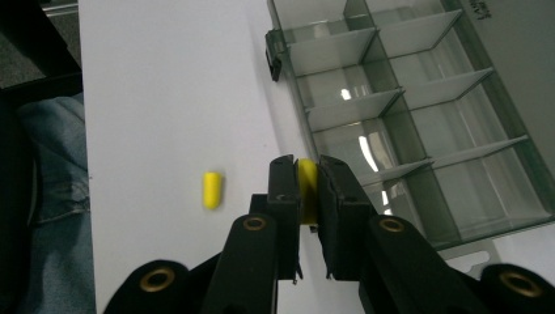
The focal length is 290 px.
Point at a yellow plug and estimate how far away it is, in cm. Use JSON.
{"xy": [308, 190], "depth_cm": 8.7}
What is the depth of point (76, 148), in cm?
30.2
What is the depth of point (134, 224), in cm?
19.8
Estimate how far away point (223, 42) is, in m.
0.240
